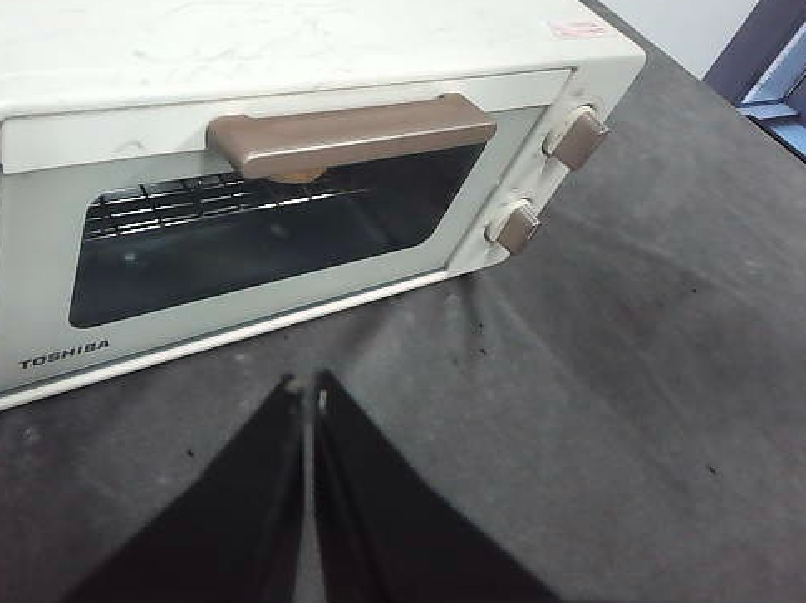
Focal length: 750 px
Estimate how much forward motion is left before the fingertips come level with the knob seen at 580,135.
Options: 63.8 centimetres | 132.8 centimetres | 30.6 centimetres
30.6 centimetres

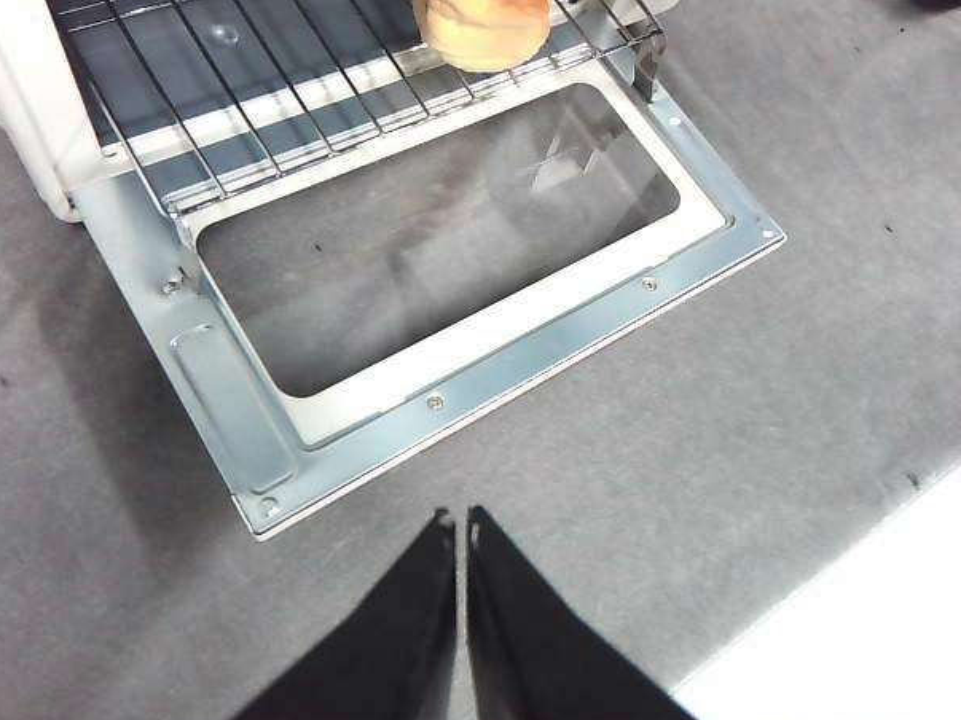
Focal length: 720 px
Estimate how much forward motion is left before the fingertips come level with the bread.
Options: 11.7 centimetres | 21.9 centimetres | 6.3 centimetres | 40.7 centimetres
21.9 centimetres

